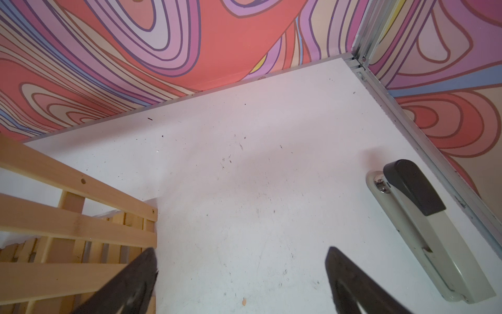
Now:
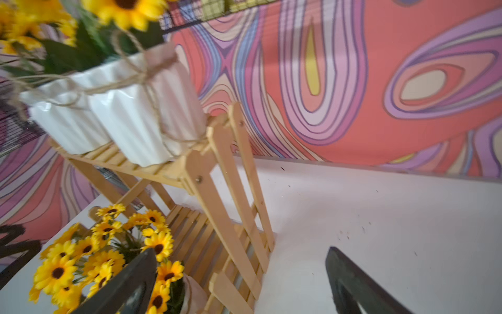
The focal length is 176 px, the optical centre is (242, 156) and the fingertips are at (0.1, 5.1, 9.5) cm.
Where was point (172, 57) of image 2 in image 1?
out of view
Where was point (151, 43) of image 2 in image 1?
out of view
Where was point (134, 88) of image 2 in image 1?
out of view
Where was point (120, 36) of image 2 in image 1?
out of view
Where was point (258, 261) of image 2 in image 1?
[141, 247]
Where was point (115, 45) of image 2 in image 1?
out of view
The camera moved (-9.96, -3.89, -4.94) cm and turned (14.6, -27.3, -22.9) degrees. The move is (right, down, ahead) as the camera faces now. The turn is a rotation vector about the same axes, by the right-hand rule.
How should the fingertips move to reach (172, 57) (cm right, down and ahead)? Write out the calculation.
In image 1: out of view, so can't triangulate
Estimated depth ≈ 14.5 cm
Right of the camera ≈ -5.8 cm
Down from the camera ≈ -7.6 cm
Offset = (right, down, depth) - fingertips = (-5.8, -7.6, 14.5) - (0.1, 5.1, 9.5) = (-5.9, -12.7, 5.0) cm
Between the fingers? no
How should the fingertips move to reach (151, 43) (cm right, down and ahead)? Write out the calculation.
In image 1: out of view, so can't triangulate
Estimated depth ≈ 13.0 cm
Right of the camera ≈ -6.8 cm
Down from the camera ≈ -7.9 cm
Offset = (right, down, depth) - fingertips = (-6.8, -7.9, 13.0) - (0.1, 5.1, 9.5) = (-6.9, -13.0, 3.5) cm
Between the fingers? no
